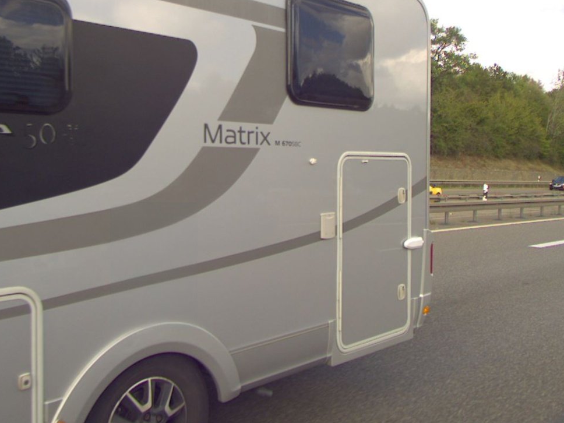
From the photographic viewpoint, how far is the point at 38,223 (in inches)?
81.6

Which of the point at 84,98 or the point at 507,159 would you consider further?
the point at 507,159

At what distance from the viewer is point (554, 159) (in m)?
81.0

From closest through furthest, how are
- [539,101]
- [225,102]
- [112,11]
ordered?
1. [112,11]
2. [225,102]
3. [539,101]

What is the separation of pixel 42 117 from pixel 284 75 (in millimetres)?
1350

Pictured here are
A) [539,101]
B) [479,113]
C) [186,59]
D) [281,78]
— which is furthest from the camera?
[539,101]

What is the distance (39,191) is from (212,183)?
94cm

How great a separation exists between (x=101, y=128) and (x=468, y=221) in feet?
63.0

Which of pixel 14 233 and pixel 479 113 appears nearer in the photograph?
pixel 14 233

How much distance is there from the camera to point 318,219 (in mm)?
3345

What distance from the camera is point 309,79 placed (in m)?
3.24

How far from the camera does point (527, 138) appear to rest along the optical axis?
237 ft

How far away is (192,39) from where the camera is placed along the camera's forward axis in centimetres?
261

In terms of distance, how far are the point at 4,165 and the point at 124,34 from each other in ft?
2.67

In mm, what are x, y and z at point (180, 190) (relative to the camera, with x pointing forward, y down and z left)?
(2649, -93, 474)

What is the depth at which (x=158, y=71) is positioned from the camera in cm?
257

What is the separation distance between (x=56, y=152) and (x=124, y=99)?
434 millimetres

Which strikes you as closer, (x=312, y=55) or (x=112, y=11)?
(x=112, y=11)

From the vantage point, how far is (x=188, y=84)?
8.67 ft

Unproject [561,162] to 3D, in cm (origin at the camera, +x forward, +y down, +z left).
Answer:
(8290, -661, -3751)

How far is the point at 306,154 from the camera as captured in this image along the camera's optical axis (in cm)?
322

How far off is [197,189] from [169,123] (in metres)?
0.33

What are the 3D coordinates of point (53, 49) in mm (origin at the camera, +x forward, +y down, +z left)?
(2120, -601, 879)
